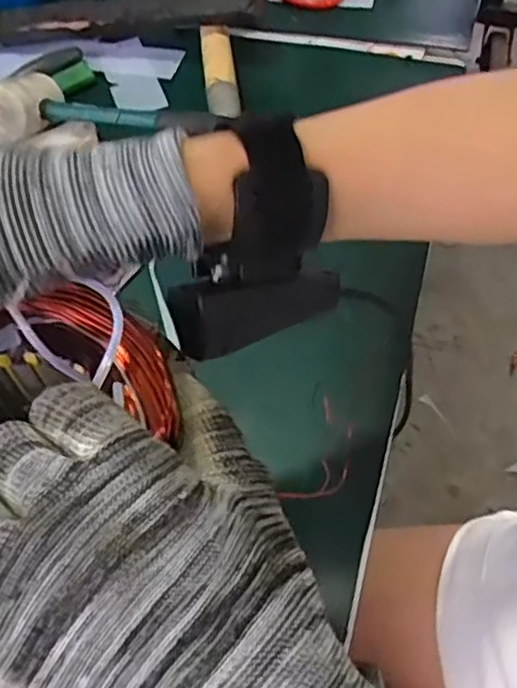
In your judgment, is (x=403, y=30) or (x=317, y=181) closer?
(x=317, y=181)

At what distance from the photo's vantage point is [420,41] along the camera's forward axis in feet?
2.038

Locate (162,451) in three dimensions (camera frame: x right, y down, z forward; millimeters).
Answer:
(-27, 31, 201)

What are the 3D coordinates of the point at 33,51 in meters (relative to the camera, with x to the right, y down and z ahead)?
(-0.215, -0.281, 0.646)

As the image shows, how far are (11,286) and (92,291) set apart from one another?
0.101 feet

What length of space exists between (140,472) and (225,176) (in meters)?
0.103

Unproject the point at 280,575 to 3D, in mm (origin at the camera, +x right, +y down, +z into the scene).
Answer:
(7, 69, 208)

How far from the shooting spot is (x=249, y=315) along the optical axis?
279mm

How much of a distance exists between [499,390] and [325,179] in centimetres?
106.2

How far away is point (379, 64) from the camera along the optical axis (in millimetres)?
601

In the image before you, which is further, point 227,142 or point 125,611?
point 227,142

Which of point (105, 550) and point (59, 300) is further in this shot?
point (59, 300)

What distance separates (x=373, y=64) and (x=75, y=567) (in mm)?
547

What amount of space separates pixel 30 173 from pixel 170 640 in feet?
0.479

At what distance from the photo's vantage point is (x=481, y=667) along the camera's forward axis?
1.656 feet

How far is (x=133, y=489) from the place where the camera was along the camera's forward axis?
18.8 centimetres

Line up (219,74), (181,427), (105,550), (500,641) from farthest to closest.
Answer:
(219,74)
(500,641)
(181,427)
(105,550)

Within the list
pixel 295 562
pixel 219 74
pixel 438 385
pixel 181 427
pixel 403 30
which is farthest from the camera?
pixel 438 385

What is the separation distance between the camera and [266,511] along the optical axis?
22.2 cm

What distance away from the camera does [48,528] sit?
7.27 inches

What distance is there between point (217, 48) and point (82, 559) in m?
0.514

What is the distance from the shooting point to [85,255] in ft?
0.739

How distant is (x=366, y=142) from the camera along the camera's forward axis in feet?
0.822
